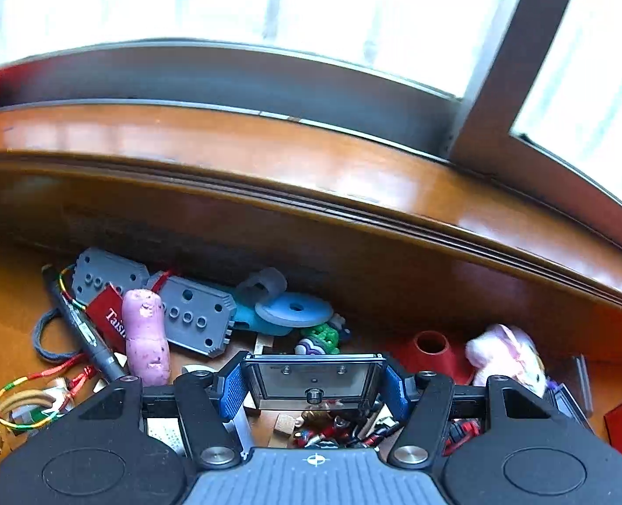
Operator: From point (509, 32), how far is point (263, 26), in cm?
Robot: 26.5 centimeters
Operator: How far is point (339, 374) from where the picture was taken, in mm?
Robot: 121 millimeters
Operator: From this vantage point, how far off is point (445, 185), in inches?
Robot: 9.0 inches
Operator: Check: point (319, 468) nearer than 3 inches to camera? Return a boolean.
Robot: true
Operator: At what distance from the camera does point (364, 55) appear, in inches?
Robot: 12.9 inches
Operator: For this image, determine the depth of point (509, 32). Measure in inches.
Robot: 6.6 inches
